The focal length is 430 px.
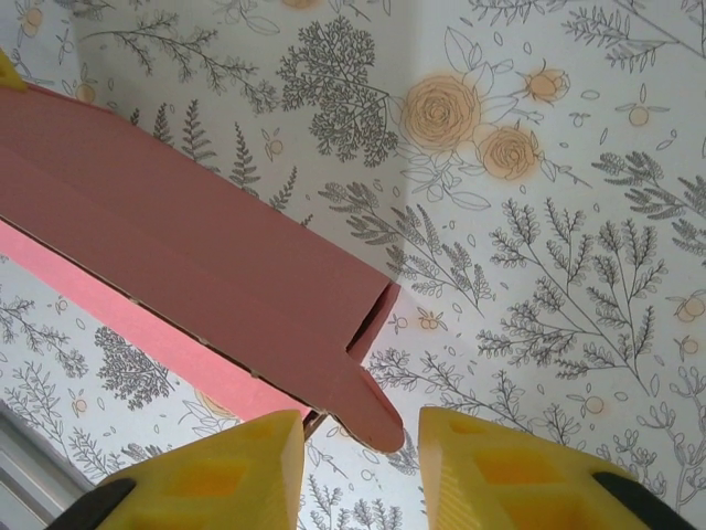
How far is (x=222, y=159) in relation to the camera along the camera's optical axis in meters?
0.25

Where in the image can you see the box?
[188, 254]

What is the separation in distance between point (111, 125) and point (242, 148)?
0.07 meters

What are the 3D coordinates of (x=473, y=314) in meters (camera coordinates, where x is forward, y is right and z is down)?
(0.231, 0.063, 0.026)

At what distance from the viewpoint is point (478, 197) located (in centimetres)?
22.7

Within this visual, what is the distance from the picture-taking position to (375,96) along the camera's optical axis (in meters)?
0.23

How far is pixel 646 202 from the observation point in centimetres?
21.5

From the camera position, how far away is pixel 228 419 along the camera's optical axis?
0.26 metres

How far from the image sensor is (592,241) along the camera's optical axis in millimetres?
220

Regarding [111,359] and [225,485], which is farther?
[111,359]

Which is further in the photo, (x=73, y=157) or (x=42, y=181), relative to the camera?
(x=73, y=157)

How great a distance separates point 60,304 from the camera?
10.58 inches

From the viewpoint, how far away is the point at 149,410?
0.864 ft

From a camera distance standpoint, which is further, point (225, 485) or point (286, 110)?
point (286, 110)

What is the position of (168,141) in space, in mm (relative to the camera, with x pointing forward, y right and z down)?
(252, -111, -72)

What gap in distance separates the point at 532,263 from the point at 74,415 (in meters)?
0.29

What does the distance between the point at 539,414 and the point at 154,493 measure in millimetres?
216

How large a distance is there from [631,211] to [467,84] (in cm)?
10.6
